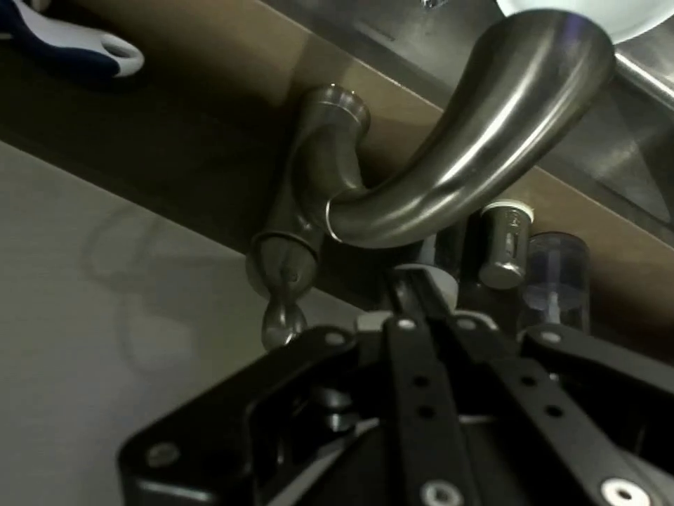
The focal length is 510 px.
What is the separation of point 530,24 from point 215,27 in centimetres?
28.1

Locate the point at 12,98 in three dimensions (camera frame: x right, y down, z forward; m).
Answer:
(-0.264, -0.126, 0.410)

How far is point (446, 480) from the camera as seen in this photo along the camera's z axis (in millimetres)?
72

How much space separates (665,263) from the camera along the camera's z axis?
496 mm

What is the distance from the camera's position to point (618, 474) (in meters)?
0.074

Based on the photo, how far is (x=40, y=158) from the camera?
0.413 meters

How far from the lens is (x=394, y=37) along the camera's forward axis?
42.3cm

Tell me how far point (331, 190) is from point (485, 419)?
0.678 feet

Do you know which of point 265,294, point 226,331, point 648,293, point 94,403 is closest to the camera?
point 265,294

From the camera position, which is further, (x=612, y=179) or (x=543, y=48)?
(x=612, y=179)

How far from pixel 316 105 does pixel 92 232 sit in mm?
210

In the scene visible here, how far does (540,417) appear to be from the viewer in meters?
0.089

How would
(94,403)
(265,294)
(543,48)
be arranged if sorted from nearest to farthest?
1. (543,48)
2. (265,294)
3. (94,403)

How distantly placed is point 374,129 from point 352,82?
0.164ft

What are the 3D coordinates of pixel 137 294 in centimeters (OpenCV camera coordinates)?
(-16.4, 3.4, 41.6)

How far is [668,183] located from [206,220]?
44.5 centimetres

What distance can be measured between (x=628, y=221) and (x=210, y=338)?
378 mm

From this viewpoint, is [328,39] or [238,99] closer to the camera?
[328,39]

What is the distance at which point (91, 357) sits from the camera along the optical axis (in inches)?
15.24

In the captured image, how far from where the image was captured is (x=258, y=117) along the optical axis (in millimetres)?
460

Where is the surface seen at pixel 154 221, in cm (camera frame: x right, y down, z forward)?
(-15.8, -2.7, 44.0)

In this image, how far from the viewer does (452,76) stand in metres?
0.436

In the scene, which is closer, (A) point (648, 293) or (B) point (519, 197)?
(B) point (519, 197)
